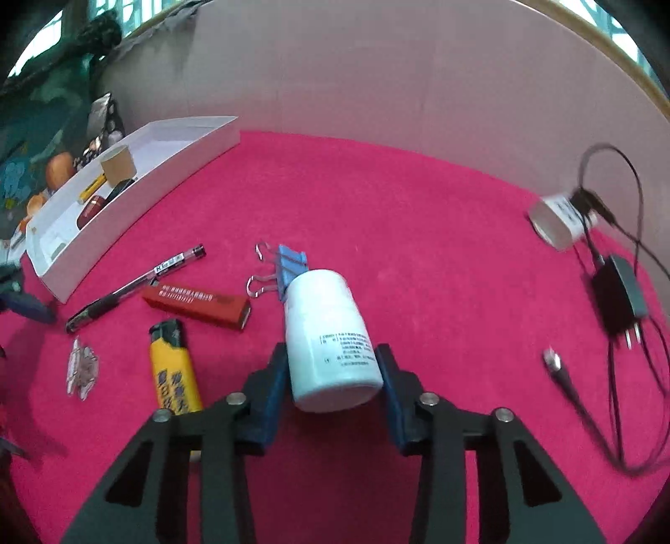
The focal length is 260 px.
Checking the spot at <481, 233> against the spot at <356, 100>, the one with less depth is the spot at <481, 233>.
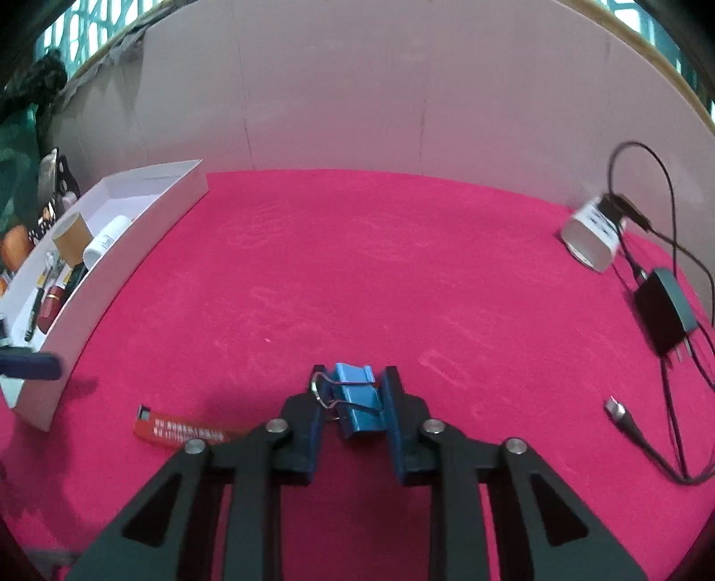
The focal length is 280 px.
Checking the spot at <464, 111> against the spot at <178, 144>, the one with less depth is the spot at <464, 111>.
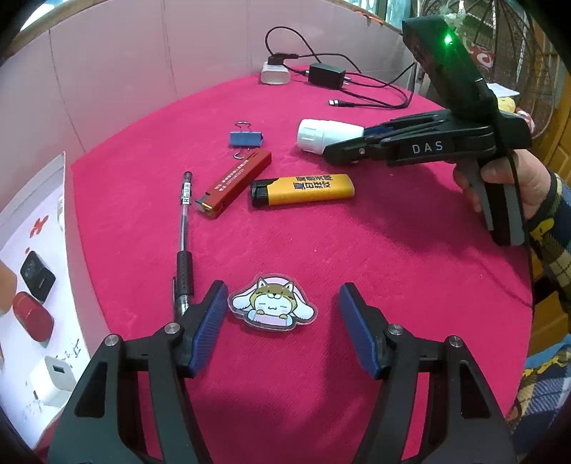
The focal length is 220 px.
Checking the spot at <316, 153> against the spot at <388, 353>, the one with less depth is the spot at <388, 353>.
